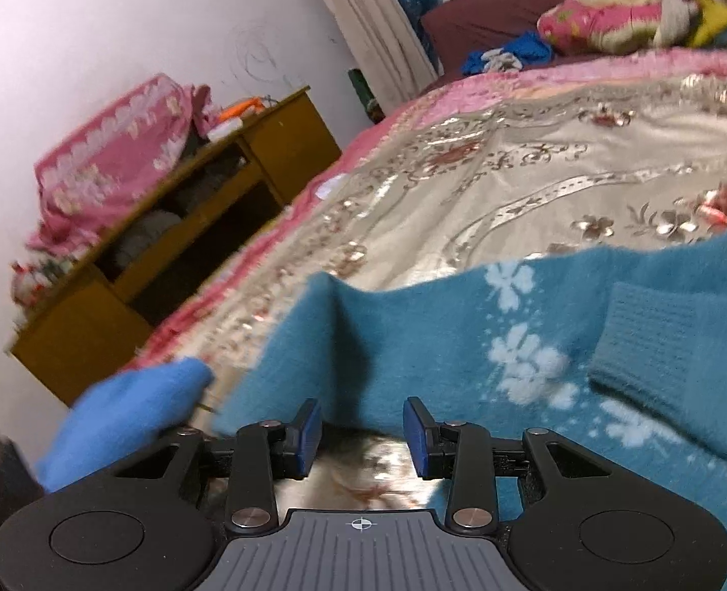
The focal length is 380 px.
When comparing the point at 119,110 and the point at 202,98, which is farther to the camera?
the point at 202,98

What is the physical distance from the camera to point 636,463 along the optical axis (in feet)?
0.443

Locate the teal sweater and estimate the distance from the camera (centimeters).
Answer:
(539, 331), 22.0 centimeters

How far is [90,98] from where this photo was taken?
111.0 centimetres

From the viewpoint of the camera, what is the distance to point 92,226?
1077mm

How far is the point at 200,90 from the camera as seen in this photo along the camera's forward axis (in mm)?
1304

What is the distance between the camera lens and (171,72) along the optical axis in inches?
53.37

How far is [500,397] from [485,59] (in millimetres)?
1806

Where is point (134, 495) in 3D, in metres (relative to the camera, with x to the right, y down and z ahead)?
(-0.041, 0.035, 0.052)

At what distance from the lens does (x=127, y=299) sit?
0.948 m

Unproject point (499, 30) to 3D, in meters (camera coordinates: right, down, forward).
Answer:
(0.687, -1.357, 1.492)

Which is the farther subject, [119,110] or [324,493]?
[119,110]

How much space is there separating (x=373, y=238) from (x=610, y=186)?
29.7 cm

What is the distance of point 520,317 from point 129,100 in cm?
158.4

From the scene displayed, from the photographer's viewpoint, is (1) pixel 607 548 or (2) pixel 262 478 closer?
(1) pixel 607 548

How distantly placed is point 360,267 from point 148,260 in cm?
82.4

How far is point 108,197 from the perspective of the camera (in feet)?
3.681

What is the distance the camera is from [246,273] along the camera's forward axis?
0.638 meters
